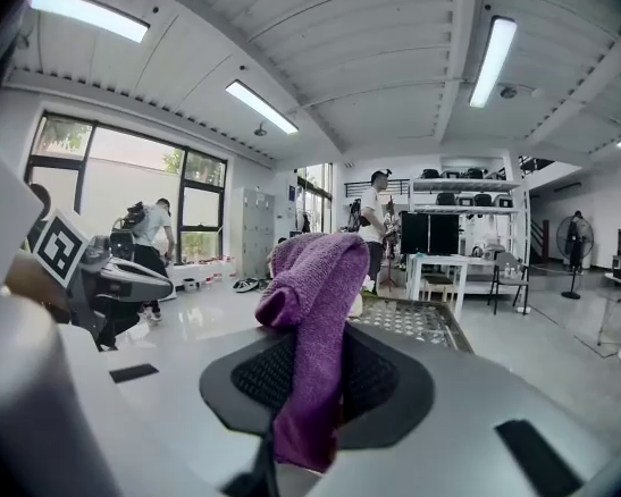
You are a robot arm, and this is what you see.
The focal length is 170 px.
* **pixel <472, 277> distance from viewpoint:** 7.9 feet
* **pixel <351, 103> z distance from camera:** 6.5 feet
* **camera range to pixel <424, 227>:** 5.6 feet
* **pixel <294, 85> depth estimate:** 5.6 feet
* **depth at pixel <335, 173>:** 20.5 feet
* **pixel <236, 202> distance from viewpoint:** 10.5 feet
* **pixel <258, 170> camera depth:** 13.0 feet
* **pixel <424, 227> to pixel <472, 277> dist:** 6.6 feet
